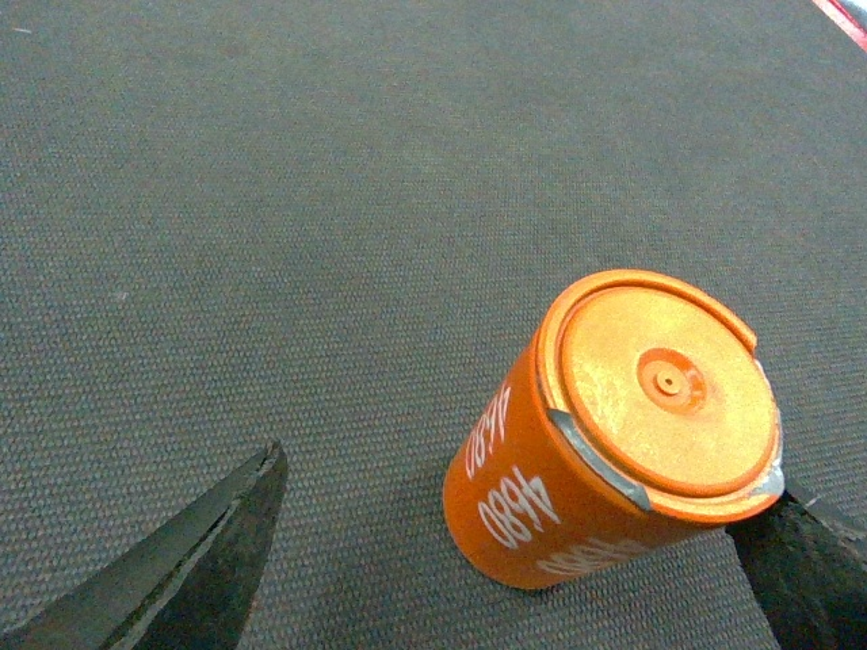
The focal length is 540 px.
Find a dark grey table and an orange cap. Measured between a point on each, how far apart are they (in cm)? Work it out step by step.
Dark grey table: at (271, 203), depth ≈ 20.6 cm
Orange cap: at (615, 432), depth ≈ 7.9 cm
Difference in the image plane ≈ 11.2 cm
Depth difference = 20.6 - 7.9 = 12.7 cm
Straight-line distance = √(difference in the image plane² + depth difference²) = √(11.2² + 12.7²) = 16.9 cm
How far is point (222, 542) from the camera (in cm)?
7.7
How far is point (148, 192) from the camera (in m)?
0.198
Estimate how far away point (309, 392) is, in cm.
16.8
